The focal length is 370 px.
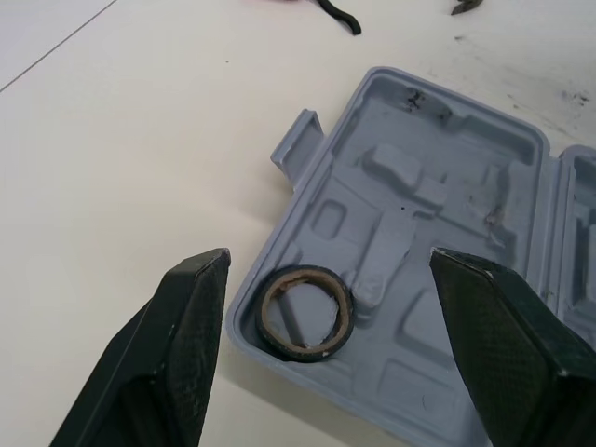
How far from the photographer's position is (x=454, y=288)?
0.088 m

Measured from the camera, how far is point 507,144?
224 millimetres

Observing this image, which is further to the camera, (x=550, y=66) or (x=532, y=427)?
(x=550, y=66)

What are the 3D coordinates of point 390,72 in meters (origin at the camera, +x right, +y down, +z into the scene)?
(0.058, -0.096, 0.230)

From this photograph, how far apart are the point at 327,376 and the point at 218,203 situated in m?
0.100

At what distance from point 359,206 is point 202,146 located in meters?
0.095

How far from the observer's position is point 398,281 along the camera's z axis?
0.575 feet

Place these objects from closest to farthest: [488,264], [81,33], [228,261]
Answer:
[488,264]
[228,261]
[81,33]

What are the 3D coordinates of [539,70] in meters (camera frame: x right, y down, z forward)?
(0.190, -0.122, 0.285)

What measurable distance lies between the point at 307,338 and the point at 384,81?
0.548 feet

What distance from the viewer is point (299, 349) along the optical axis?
14.9cm

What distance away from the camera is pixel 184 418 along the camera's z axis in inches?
2.56

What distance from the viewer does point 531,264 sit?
0.177 metres

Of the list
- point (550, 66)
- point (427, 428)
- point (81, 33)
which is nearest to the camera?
point (427, 428)

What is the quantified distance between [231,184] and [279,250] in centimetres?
5.3

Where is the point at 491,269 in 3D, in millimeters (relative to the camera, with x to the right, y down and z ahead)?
(42, 10, 78)

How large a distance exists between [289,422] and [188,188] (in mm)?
122

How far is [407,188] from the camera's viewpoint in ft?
0.643

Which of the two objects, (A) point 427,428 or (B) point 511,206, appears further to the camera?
(B) point 511,206

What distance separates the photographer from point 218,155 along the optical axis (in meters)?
0.207

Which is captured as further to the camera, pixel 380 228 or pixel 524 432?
pixel 380 228

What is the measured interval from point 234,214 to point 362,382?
10.0 centimetres

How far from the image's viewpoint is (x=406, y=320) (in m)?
0.167
